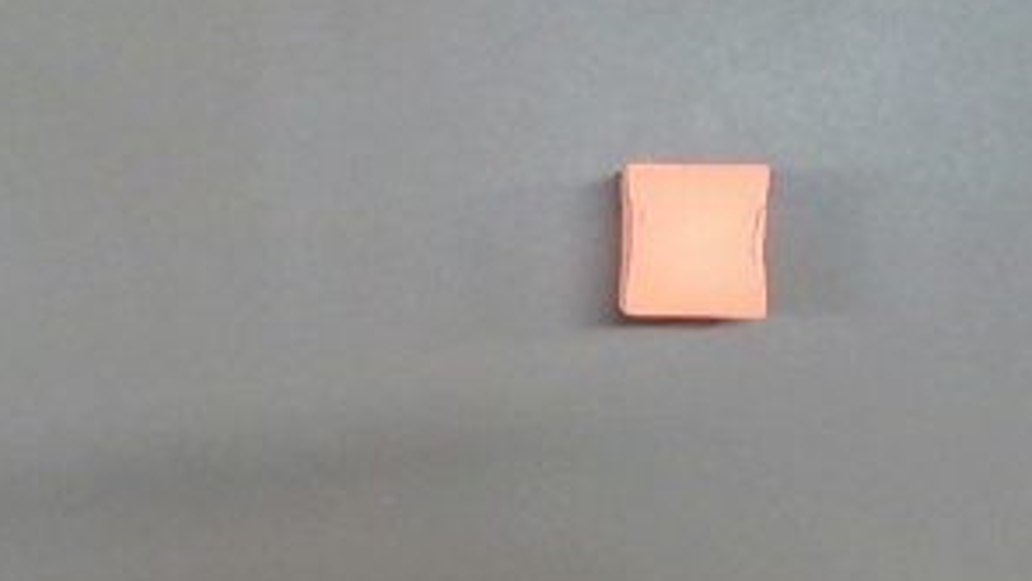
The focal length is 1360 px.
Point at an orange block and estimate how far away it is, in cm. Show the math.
Pixel: (694, 218)
Edge pixels: (692, 315), (696, 164)
Apparent size = √((696 − 692)² + (315 − 164)²) = 151 px
Physical size ≈ 6.2 cm
Distance from the camera = focal length × physical size / apparent size = 1360 × 6.2 / 151 = 55.8 cm
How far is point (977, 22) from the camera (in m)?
0.602
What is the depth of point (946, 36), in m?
0.604
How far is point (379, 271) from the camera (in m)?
0.630
